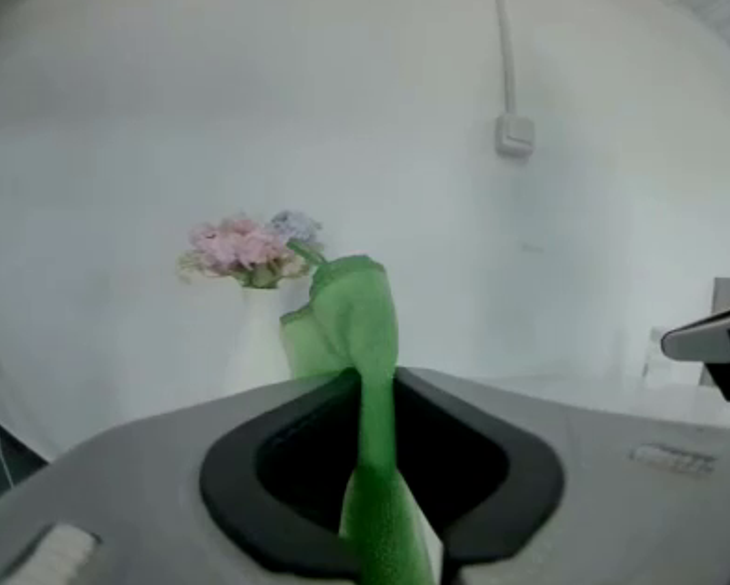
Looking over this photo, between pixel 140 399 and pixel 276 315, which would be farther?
pixel 140 399

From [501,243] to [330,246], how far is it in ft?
1.280

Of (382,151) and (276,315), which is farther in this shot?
(382,151)

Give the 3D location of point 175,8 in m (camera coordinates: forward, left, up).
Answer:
(0.459, 0.575, 0.781)

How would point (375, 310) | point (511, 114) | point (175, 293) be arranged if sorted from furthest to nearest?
point (175, 293), point (511, 114), point (375, 310)

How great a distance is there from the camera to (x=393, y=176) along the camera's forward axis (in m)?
0.569

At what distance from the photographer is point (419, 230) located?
589 millimetres

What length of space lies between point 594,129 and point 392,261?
2.289 feet

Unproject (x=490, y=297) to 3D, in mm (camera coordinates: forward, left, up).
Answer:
(617, -287, -18)

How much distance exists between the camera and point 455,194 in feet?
1.899

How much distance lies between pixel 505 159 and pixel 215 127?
698 millimetres

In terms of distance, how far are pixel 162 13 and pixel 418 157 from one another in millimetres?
882

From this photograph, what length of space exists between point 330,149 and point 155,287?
52.6 centimetres

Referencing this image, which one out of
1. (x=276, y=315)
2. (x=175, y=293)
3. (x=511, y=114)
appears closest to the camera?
(x=276, y=315)

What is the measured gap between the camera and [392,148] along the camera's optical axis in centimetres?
55.8

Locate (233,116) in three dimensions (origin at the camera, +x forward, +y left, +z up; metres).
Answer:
(0.533, 0.312, 0.394)

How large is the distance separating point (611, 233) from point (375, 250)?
2.156 feet

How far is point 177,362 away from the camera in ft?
2.027

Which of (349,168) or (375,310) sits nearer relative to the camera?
(375,310)

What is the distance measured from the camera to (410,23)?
19.70 inches

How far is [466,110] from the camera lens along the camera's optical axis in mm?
546

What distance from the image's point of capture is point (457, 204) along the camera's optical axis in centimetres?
58.2

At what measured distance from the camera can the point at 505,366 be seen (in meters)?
0.643
